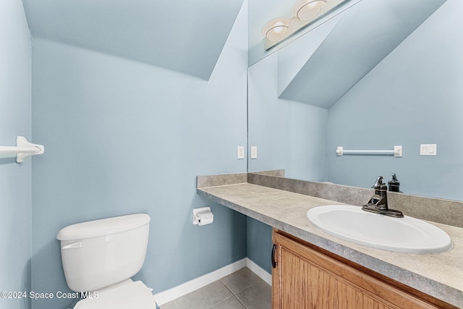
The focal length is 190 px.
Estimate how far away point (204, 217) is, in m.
1.590
